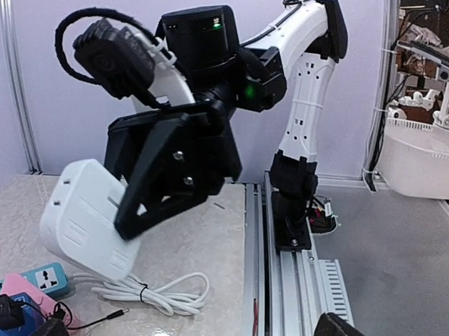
If a background remover erased everything farther away than the nearer of the black plug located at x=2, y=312 and the teal power strip, would the black plug be erased?
No.

A helper must lay a rope straight from the camera to one object. Which requires the shortest rope, the black plug or the teal power strip?
The black plug.

If I tell the robot to shift its gripper rightward in the camera frame, will that help it reach the black plug?
No.

